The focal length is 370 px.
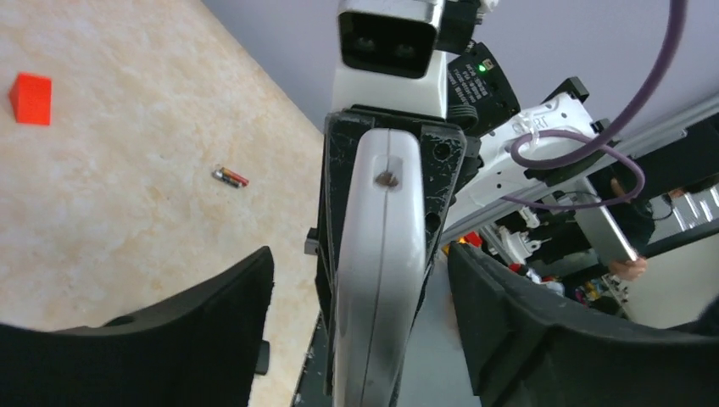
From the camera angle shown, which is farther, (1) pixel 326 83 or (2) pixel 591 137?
(1) pixel 326 83

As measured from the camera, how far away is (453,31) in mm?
158

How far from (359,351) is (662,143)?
102.1cm

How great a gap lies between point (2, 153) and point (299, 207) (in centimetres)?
37.9

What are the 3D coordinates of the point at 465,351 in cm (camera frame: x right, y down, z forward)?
(3.5, 5.1, 12.7)

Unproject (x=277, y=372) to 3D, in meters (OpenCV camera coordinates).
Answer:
(-0.106, 0.205, 0.442)

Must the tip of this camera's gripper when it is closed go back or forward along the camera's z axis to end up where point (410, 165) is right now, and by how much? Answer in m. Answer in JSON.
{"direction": "back", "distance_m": 0.051}

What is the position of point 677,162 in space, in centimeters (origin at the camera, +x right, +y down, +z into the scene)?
(71.3, -9.4, 82.8)

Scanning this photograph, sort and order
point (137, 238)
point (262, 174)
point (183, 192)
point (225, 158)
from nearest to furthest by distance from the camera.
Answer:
point (137, 238), point (183, 192), point (225, 158), point (262, 174)

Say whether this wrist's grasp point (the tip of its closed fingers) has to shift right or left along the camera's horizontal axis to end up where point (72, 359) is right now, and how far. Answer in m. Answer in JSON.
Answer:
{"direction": "left", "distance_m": 0.038}

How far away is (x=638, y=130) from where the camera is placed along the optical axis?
0.791 m

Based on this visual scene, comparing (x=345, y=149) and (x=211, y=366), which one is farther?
(x=345, y=149)

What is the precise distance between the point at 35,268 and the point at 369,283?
1.178ft

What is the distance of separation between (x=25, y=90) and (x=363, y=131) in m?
0.379

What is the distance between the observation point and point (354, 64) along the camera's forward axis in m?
0.174

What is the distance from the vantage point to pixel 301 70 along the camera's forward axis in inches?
31.68

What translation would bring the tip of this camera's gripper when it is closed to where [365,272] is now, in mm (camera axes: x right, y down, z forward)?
(0, -3, -63)

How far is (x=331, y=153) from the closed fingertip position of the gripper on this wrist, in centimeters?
4.9

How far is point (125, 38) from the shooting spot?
0.510 meters

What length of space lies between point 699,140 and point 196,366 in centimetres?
107.0

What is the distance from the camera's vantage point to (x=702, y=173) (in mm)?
800

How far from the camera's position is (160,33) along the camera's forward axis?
569 millimetres

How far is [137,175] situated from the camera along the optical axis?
1.386 ft

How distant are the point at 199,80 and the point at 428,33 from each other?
544 mm

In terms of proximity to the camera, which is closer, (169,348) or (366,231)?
(169,348)

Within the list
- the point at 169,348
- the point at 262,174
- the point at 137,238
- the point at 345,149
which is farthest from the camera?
the point at 262,174

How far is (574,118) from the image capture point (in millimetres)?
403
